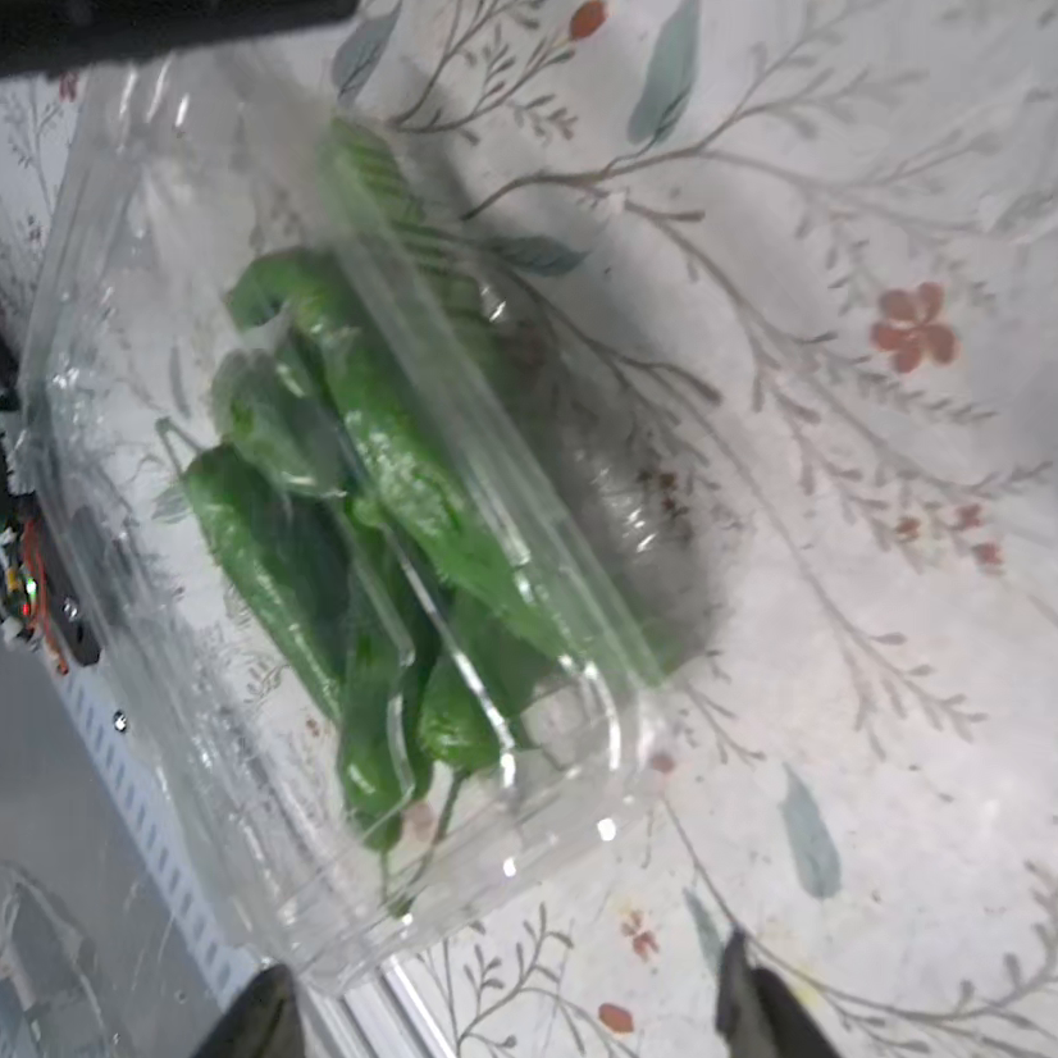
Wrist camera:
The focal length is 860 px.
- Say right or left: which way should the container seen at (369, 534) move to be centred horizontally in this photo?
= right
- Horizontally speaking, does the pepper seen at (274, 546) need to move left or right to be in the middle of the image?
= right
